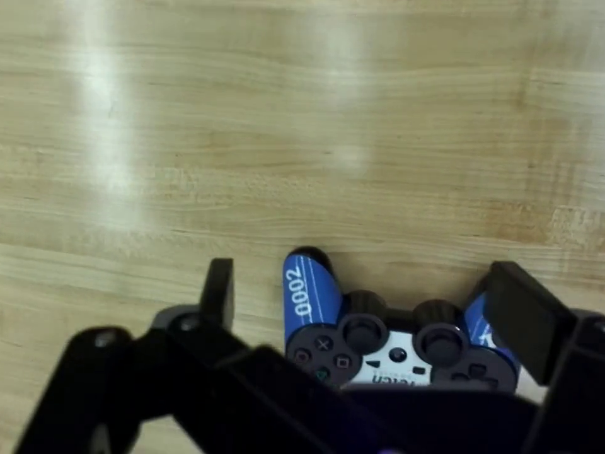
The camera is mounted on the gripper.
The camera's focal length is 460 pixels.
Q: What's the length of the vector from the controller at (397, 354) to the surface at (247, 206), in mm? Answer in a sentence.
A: The distance is about 139 millimeters.
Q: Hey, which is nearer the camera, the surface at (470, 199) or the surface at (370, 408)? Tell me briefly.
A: The surface at (370, 408), by the look of it.
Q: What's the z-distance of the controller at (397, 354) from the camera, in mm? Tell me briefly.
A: 288 millimeters.
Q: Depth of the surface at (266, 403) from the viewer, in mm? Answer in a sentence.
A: Its depth is about 81 millimeters.
